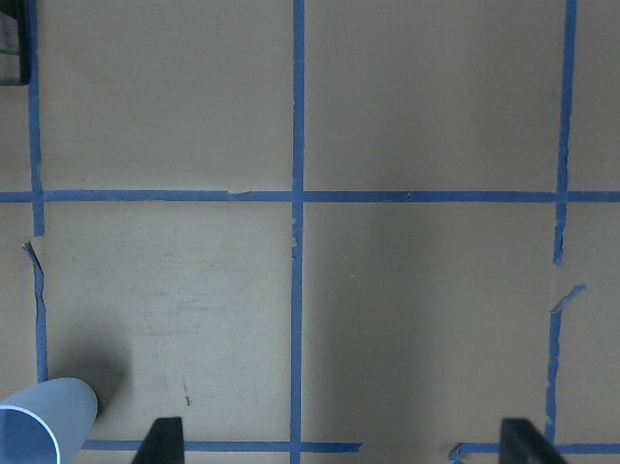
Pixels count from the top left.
**Question:** from the fingertips, is the cup at x=19, y=443 under 0.27m away
(a) No (b) Yes
**Answer:** a

